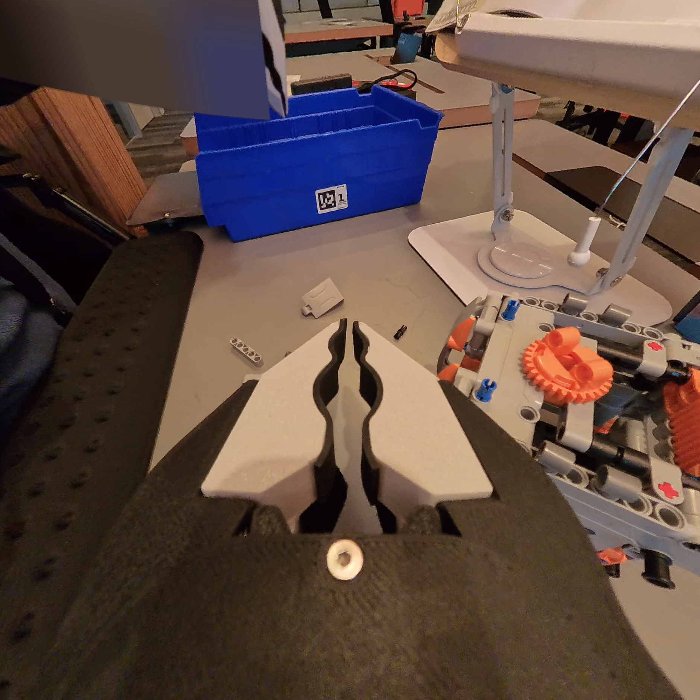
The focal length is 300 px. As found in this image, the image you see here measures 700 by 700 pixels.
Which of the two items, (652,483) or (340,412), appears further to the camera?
(340,412)

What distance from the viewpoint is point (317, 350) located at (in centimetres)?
10.8

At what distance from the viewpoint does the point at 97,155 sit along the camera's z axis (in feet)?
1.762

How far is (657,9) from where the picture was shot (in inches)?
5.94

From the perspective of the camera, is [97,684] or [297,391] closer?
[97,684]

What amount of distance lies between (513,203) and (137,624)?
0.513 metres

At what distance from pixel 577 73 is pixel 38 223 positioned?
485mm

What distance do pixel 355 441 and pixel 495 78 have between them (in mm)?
295

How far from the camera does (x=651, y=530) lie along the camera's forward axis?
0.089 meters

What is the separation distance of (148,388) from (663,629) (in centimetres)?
32.6

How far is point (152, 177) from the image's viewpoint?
2.628 meters

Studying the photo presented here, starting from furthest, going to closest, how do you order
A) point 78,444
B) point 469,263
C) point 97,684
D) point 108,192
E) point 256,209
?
1. point 108,192
2. point 256,209
3. point 469,263
4. point 78,444
5. point 97,684

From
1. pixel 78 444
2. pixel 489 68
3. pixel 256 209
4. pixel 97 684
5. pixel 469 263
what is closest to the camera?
pixel 97 684

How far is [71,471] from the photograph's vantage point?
182mm

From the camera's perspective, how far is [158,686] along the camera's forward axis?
0.122 feet

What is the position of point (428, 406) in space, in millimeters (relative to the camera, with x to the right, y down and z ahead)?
(22, 16, 85)

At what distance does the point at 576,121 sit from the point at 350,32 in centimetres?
183.1

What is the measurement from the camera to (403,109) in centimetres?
42.0

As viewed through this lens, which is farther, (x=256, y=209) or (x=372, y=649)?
(x=256, y=209)

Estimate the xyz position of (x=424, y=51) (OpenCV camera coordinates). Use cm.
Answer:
(79.9, -320.0, 326.8)

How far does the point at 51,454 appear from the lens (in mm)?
189

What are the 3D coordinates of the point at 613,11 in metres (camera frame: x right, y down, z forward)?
(0.144, -0.184, 0.166)

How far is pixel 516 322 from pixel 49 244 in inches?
17.61
